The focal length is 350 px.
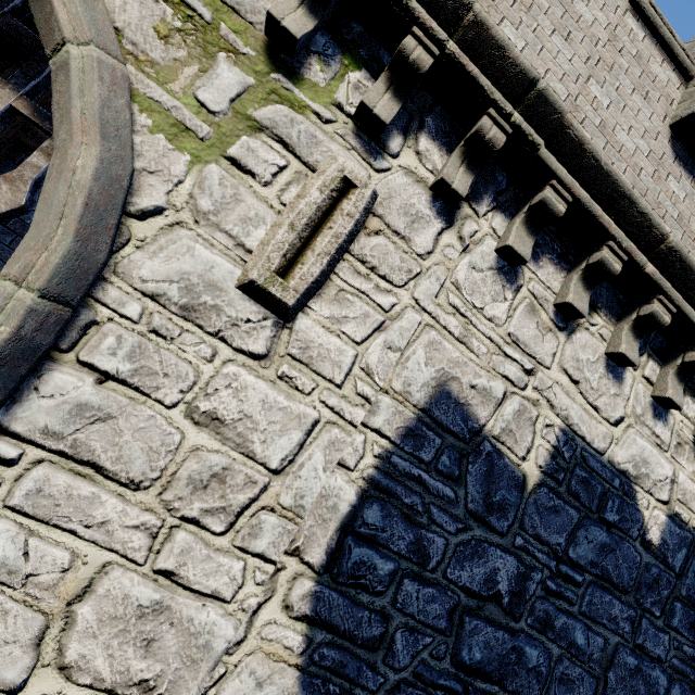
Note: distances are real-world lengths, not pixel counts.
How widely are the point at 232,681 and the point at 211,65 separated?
497 centimetres

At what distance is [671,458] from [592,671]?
2770mm

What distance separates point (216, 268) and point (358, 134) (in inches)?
74.3

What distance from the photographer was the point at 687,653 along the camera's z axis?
452 cm

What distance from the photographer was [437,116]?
143 inches

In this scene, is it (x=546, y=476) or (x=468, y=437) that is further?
(x=546, y=476)

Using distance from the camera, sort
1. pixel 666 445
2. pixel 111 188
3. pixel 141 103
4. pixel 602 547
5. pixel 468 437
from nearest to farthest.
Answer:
pixel 111 188, pixel 141 103, pixel 468 437, pixel 602 547, pixel 666 445

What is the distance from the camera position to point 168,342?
8.78ft

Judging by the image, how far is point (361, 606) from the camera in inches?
122

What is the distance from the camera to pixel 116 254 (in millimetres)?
2592

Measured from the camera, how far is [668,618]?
14.6 ft

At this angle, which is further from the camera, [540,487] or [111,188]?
[540,487]

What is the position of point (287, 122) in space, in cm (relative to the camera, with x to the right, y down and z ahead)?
(-54, -200, 309)

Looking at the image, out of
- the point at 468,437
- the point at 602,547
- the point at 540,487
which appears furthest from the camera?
the point at 602,547

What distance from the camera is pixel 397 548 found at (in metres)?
3.25

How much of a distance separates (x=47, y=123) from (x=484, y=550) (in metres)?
5.71

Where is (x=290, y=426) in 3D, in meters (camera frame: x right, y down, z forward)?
(-0.48, 0.67, 2.95)

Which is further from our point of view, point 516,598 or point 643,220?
point 643,220

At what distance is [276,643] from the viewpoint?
2.85 m

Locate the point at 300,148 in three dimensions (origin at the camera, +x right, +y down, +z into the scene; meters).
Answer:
(-0.42, -1.79, 3.11)

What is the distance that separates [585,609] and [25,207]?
6964 millimetres

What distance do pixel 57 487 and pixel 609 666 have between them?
19.7 feet

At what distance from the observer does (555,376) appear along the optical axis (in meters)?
4.02
